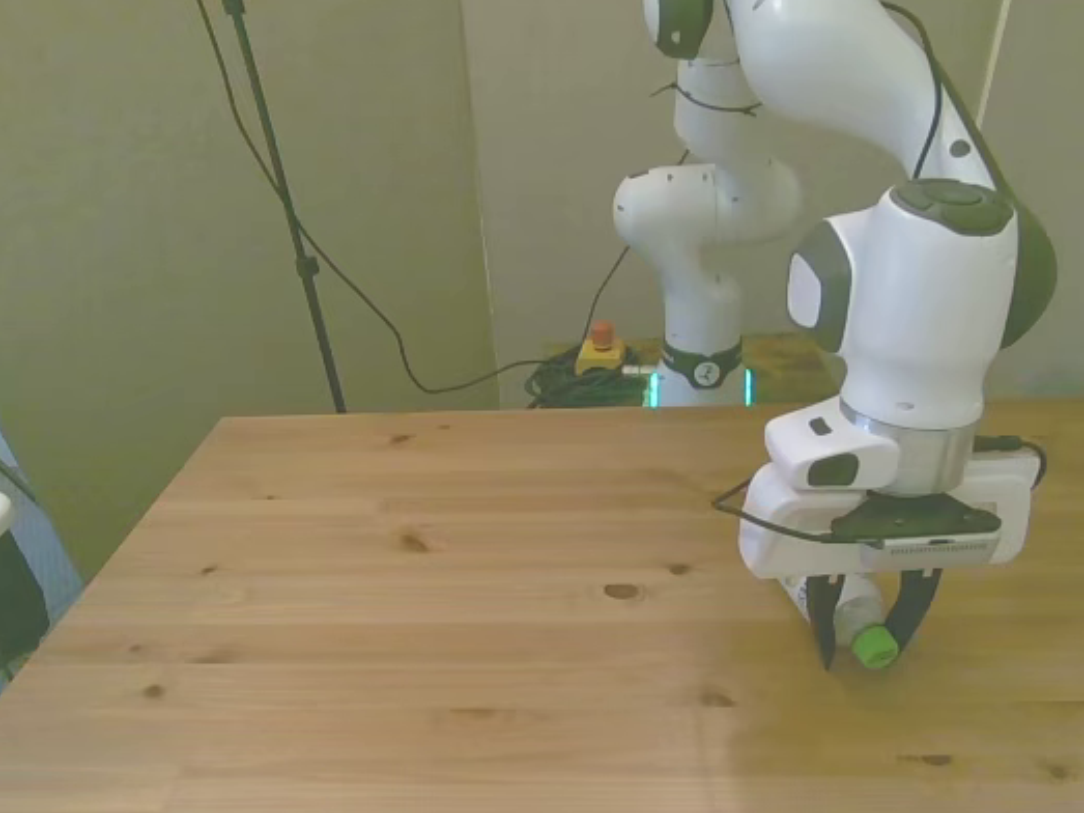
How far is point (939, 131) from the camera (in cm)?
59.5
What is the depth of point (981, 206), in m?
0.440
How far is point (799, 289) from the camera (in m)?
0.555
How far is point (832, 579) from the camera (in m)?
0.572
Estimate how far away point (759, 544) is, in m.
0.540
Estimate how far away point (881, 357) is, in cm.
47.9
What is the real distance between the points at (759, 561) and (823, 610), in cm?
7.7
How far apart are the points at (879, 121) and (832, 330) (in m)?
0.225
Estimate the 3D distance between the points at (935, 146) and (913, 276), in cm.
21.4
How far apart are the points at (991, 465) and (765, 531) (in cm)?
15.9
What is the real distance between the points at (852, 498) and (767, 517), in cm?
5.5
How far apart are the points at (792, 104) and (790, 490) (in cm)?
33.3
